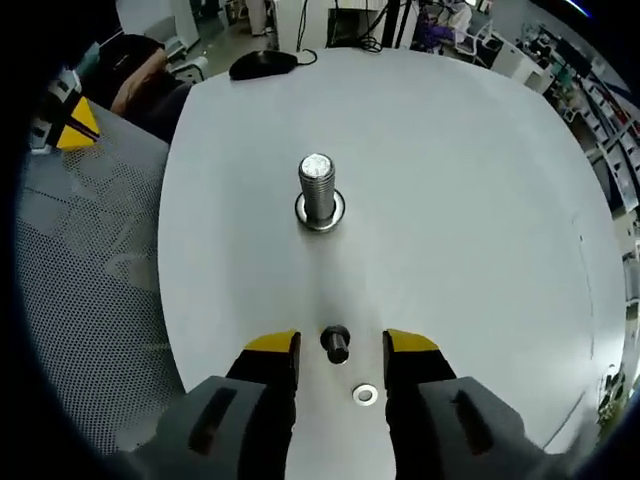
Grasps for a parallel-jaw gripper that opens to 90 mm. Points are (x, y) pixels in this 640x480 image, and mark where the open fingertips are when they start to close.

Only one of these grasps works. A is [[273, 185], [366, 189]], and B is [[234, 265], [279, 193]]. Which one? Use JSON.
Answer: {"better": "A", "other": "misses"}

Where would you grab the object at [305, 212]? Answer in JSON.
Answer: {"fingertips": [[287, 189], [347, 209]]}

